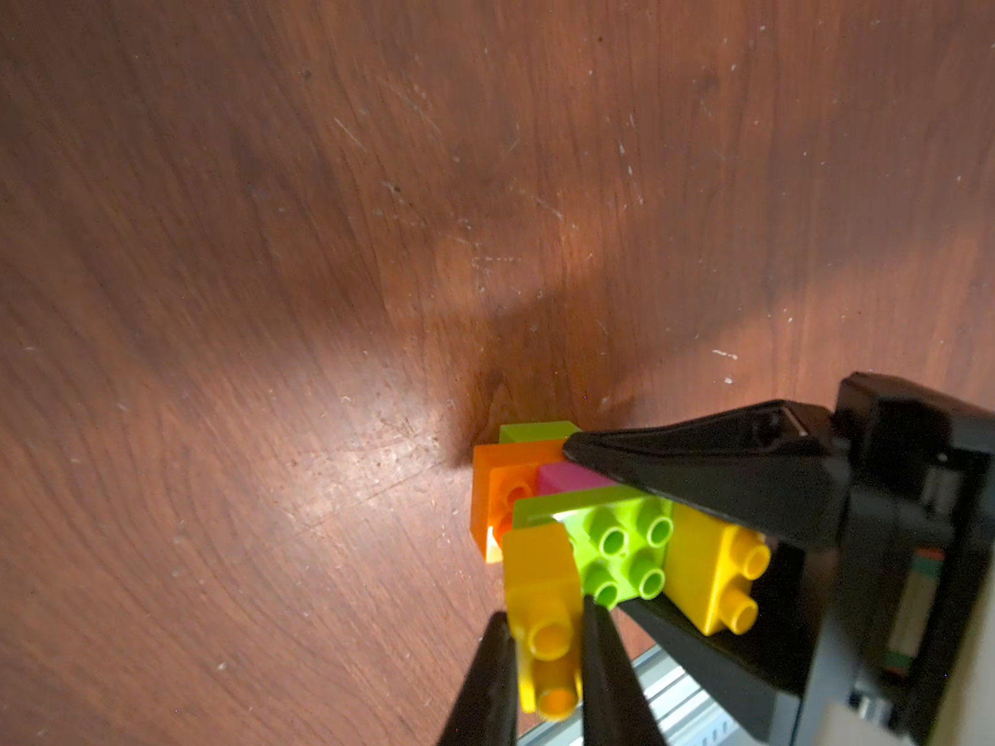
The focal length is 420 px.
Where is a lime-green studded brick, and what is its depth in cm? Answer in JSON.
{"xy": [533, 431], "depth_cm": 16.4}
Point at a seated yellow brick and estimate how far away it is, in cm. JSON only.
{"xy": [719, 555], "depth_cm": 12.4}
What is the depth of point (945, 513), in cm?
10.4
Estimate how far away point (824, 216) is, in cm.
19.9
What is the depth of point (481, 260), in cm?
14.5
